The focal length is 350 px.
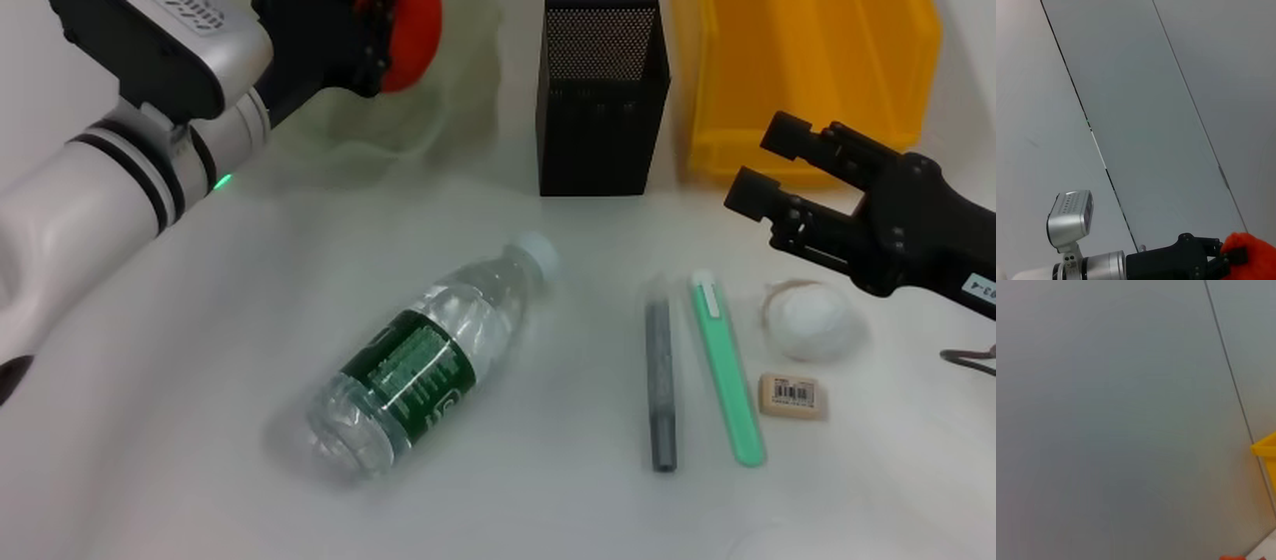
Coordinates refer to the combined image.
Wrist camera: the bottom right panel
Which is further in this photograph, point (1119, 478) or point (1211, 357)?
point (1211, 357)

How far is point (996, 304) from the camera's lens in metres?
0.286

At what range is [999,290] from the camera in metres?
0.289

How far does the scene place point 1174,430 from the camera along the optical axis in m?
0.366

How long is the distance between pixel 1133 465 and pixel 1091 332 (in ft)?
0.424

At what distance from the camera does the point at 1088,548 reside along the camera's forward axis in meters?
0.305

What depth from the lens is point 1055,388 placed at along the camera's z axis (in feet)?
0.988

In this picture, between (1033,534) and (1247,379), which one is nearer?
(1033,534)

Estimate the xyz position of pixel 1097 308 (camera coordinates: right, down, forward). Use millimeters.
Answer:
(-36, -103, 329)

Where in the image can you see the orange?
(1231, 558)

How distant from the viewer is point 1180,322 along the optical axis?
1.252 feet

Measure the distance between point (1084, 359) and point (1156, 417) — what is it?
3.61 inches

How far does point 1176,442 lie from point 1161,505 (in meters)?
0.066

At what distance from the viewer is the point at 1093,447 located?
1.031 ft

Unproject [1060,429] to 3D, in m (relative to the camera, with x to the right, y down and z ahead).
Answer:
(-0.064, 0.008, 0.300)

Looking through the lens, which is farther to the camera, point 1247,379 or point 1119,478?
point 1247,379

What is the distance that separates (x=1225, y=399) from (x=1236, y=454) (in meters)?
0.065

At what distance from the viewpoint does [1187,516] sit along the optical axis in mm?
367
